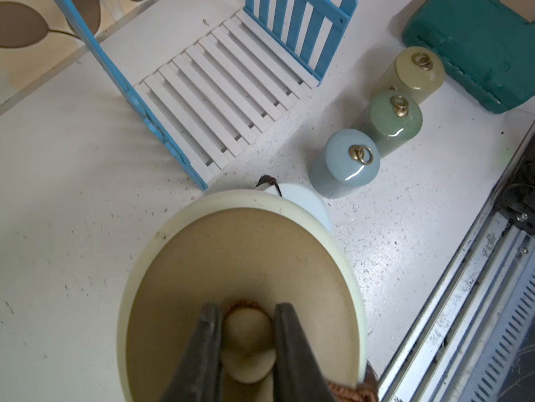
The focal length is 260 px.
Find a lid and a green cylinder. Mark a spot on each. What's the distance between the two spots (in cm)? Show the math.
Lid: pixel (352, 151), depth ≈ 34.8 cm
Green cylinder: pixel (390, 120), depth ≈ 37.0 cm
Difference across the image ≈ 7.7 cm
Depth difference = 37.0 − 34.8 = 2.2 cm
Distance = √(difference across the image² + depth difference²) = √(7.7² + 2.2²) = 8.0 cm
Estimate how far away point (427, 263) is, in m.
0.401
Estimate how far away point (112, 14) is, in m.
0.512
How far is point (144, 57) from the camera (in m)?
0.485
